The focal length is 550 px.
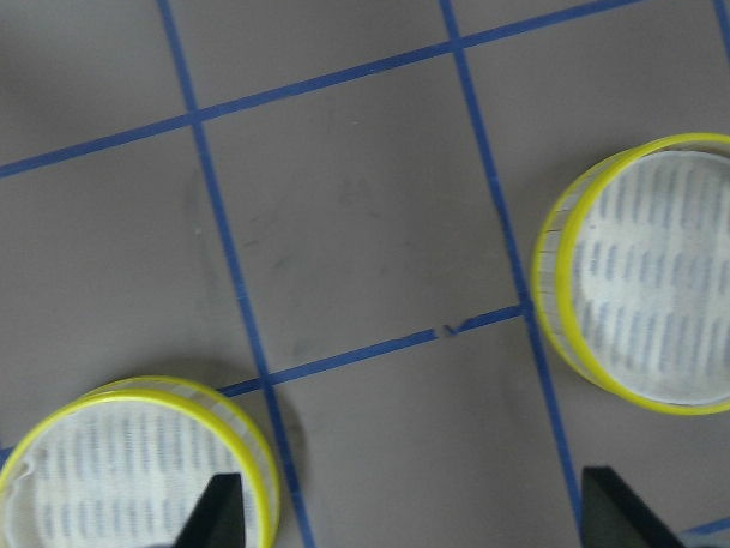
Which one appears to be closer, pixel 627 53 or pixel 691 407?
pixel 691 407

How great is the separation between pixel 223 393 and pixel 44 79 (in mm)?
315

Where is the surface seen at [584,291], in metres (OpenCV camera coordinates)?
(0.186, 0.015, 0.468)

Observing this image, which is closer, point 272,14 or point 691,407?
point 691,407

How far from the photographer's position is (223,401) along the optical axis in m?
0.476

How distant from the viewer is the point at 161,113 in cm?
48.5

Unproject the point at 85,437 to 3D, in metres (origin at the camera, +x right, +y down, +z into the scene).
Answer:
(-0.229, 0.134, 0.455)

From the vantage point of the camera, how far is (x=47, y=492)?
0.453m

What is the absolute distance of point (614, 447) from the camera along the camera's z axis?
49.4cm

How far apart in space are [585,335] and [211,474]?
335 mm

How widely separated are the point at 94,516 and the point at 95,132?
1.065 ft

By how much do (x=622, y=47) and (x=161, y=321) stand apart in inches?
18.67

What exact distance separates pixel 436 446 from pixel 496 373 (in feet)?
0.276

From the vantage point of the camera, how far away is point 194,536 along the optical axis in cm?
11.4

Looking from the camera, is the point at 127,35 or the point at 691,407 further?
the point at 127,35

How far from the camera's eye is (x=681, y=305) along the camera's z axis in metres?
0.467

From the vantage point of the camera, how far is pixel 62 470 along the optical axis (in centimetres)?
45.4

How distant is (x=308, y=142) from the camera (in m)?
0.486

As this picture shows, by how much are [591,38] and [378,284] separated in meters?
0.288

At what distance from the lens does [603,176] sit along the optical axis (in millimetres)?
429

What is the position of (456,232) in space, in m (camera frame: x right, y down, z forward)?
(0.081, -0.037, 0.489)
